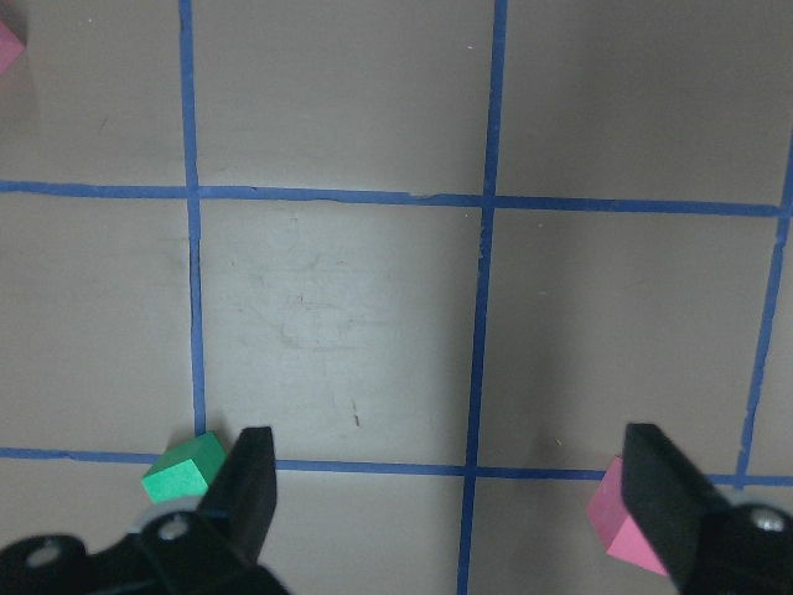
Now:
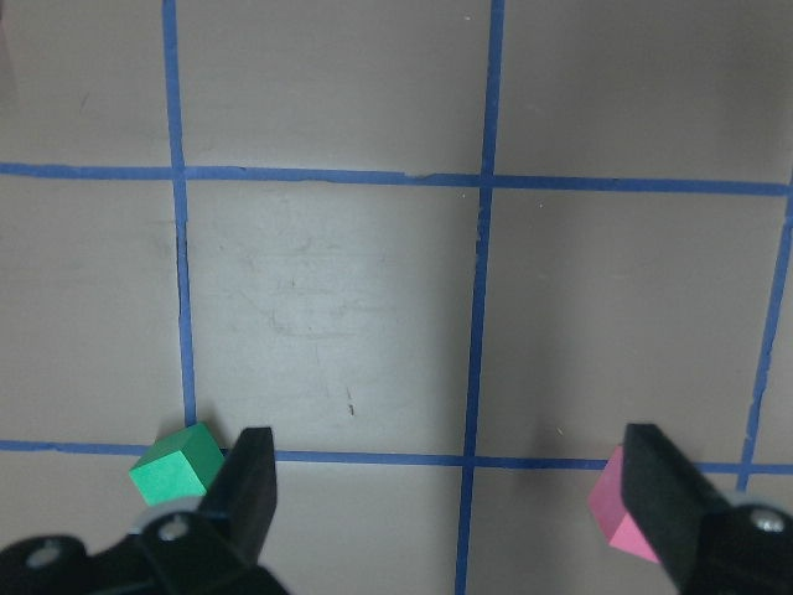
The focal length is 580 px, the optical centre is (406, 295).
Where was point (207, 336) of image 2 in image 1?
[218, 349]
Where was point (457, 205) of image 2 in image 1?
[460, 224]
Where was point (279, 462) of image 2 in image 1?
[286, 470]
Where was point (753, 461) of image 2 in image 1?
[748, 473]
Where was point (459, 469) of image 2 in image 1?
[461, 479]
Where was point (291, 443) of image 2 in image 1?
[298, 452]
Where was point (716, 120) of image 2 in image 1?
[709, 144]
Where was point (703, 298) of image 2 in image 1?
[697, 314]
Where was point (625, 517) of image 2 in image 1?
[624, 522]
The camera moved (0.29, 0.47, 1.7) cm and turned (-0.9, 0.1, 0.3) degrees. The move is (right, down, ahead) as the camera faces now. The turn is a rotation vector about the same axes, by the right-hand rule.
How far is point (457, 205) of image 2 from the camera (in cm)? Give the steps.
Same point in image 1: (460, 224)
Lens distortion: small
Corrected for the turn = (460, 224) rotated by (0.9, -0.1, -0.3) degrees = (459, 214)
Parallax in y = 214 - 205 = 9 px, too small to triangulate
Depth ~ 45.1 cm
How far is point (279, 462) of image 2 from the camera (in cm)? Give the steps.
Same point in image 1: (286, 470)
Lens distortion: small
Corrected for the turn = (286, 470) rotated by (0.9, -0.1, -0.3) degrees = (286, 461)
Parallax in x = 286 - 279 = 7 px, too small to triangulate
Depth ~ 50.4 cm
